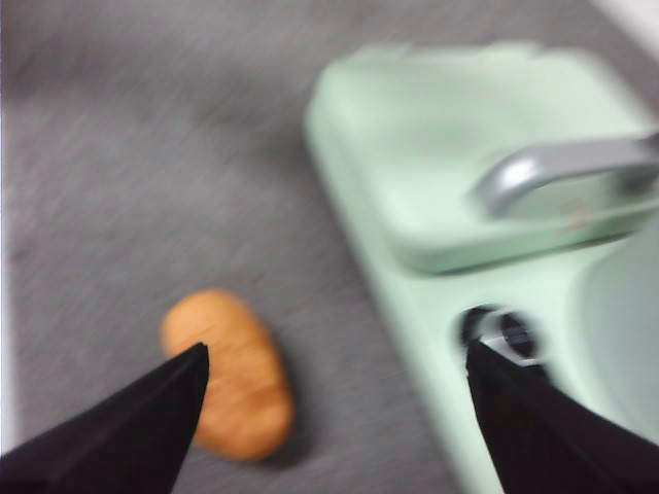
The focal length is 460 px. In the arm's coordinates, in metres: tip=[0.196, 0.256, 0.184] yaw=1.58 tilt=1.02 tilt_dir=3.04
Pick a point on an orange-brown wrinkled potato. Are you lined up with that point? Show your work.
Orange-brown wrinkled potato: pixel (245, 419)
Spot straight below the gripper: (279, 478)
Offset right in the image ≈ -0.022 m
Offset up in the image ≈ 0.018 m
Image right, in the arm's axes = (cos(yaw), sin(yaw)) = (cos(1.58), sin(1.58)) = (-0.009, 1.000)
Image up, in the arm's axes = (-sin(yaw), cos(yaw)) = (-1.000, -0.009)
Move = offset right · image right + offset up · image up = -0.022 · (-0.009, 1.000) + 0.018 · (-1.000, -0.009) = (-0.018, -0.022) m
Target = tip + move = (0.196, 0.256) + (-0.018, -0.022) = (0.178, 0.234) m
Length of the move = √((-0.018)² + (-0.022)²) = 0.028 m
Lined up (within 0.02 m)? 0.028 ≥ 0.02, so no
